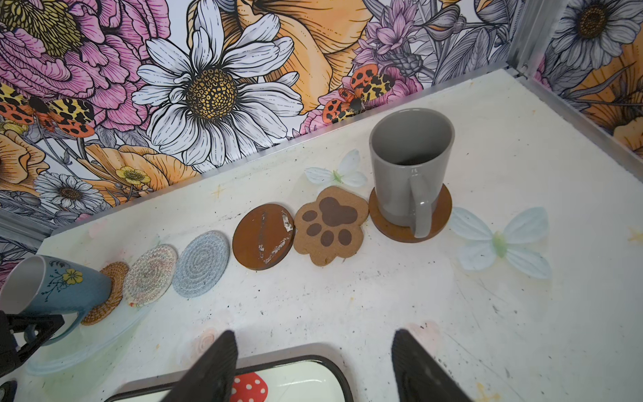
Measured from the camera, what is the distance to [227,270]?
1.191 feet

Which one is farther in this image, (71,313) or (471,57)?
(471,57)

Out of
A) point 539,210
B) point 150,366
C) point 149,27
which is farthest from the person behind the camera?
point 149,27

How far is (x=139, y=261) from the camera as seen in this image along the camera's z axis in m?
0.423

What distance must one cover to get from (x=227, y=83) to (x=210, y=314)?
36.6cm

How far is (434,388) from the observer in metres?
0.062

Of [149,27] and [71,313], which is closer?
[149,27]

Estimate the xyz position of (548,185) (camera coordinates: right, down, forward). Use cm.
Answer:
(29.0, -1.8, 30.3)

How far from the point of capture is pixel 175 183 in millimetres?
565

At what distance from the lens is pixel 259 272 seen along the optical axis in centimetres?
34.5

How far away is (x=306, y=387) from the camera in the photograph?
245mm

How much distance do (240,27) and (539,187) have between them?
1.545ft

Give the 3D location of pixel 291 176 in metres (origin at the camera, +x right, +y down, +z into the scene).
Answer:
(-0.059, -0.041, 0.436)

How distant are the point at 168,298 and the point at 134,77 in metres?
0.351

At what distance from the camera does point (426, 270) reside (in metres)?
0.285

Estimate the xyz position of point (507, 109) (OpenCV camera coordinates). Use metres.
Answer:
(0.299, -0.136, 0.384)

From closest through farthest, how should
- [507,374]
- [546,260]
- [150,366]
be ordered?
1. [507,374]
2. [546,260]
3. [150,366]

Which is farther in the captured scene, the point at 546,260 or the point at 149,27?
the point at 149,27

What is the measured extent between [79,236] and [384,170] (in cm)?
72.5

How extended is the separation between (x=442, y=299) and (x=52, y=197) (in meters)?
0.851

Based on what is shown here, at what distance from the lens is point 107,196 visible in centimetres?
56.0

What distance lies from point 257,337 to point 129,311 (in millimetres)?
257

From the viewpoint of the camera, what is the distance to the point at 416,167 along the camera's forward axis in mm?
217
